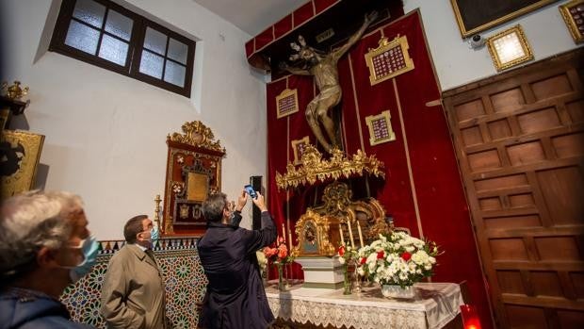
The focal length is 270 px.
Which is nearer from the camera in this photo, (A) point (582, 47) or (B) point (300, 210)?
(A) point (582, 47)

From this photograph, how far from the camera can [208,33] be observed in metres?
4.82

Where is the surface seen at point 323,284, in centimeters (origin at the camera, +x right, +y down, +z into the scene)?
(33, 127, 290)

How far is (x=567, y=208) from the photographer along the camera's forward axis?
2.53m

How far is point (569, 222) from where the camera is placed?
251 cm

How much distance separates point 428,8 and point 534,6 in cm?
121

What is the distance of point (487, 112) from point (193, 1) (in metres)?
4.79

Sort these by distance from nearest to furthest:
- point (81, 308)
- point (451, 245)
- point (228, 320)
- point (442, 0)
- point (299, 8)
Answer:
point (228, 320) < point (81, 308) < point (451, 245) < point (442, 0) < point (299, 8)

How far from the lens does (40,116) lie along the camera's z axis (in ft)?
8.90

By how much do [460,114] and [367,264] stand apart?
2181 mm

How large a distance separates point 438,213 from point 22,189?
413 cm

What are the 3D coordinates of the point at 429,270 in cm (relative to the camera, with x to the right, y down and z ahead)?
(108, 83, 216)

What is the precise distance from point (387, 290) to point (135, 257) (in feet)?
6.74

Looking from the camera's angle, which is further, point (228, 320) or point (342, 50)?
point (342, 50)

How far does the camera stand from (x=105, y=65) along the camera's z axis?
3.39m

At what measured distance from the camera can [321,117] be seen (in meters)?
4.07

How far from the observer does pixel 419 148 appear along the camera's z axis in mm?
3508

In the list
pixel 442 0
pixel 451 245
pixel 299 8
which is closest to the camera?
pixel 451 245

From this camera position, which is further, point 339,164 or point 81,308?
point 339,164

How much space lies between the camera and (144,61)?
3.88 metres

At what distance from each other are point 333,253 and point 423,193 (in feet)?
4.49

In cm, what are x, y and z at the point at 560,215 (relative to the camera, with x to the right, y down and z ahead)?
(251, 47, 256)

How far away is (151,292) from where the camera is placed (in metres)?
2.16
